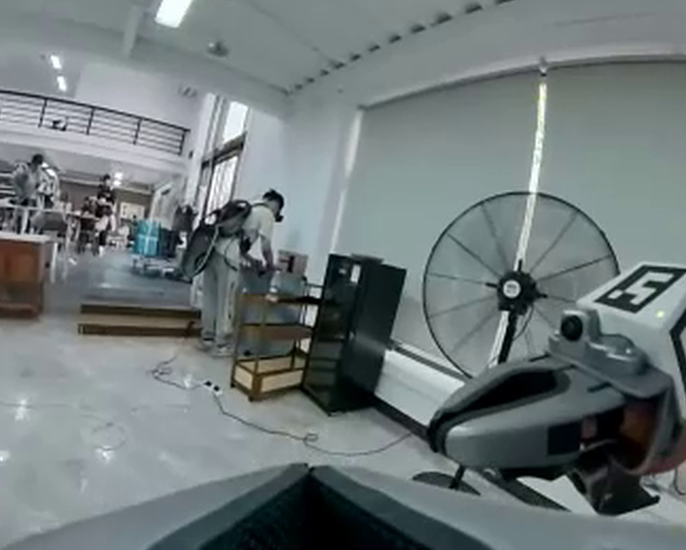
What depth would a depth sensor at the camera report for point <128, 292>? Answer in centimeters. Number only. 317
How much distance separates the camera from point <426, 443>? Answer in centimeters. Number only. 191
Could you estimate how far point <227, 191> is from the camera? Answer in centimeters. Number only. 471
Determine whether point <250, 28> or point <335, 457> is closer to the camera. point <335, 457>
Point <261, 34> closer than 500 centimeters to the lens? yes
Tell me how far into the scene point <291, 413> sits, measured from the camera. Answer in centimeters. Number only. 192
